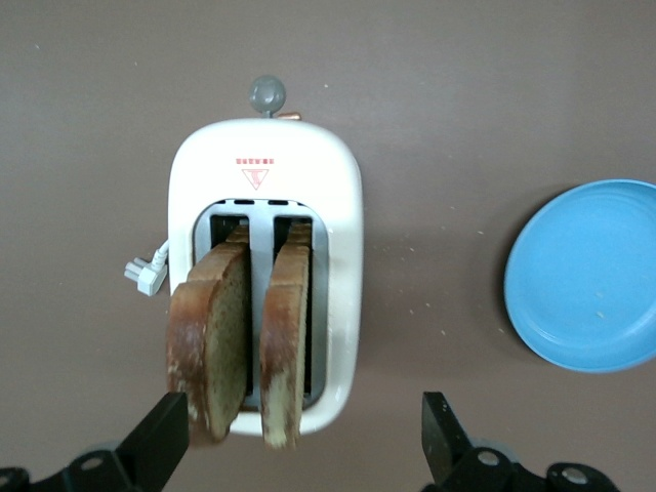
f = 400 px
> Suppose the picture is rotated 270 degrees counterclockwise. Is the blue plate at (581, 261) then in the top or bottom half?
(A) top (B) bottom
(B)
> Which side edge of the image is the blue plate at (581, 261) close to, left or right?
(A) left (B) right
(B)
